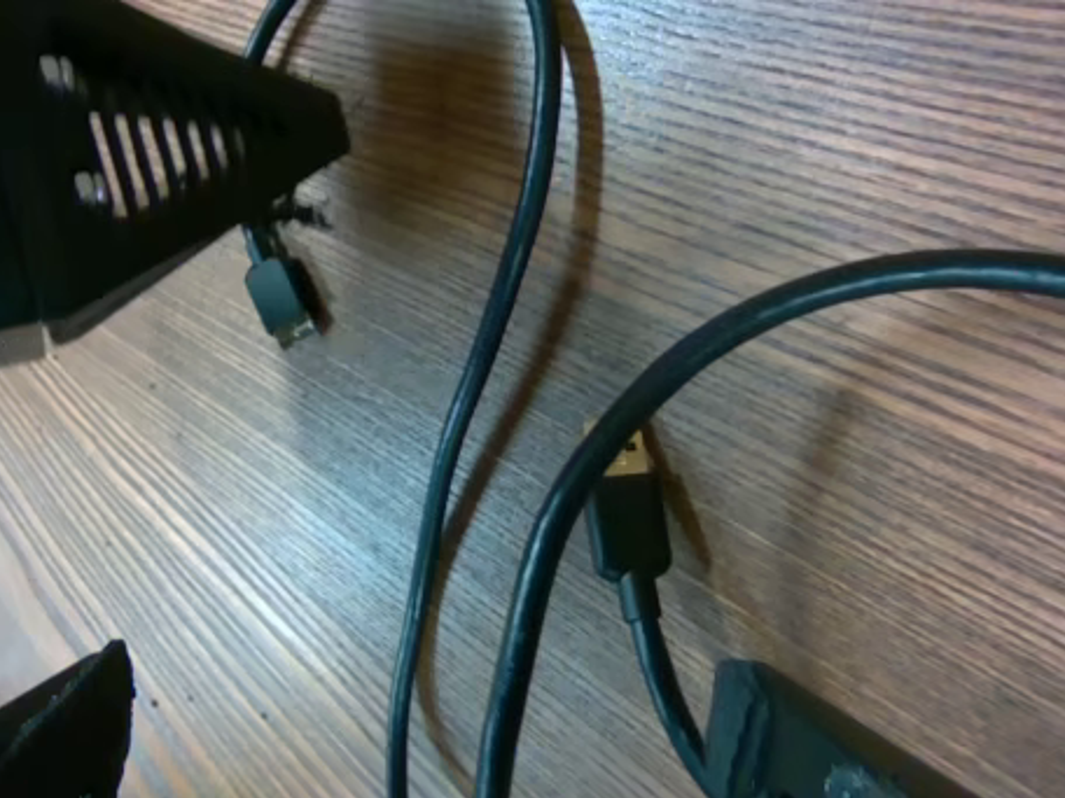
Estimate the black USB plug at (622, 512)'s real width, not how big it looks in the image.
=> 15 mm
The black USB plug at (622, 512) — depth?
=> 149 mm
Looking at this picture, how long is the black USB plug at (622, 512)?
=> 32 mm
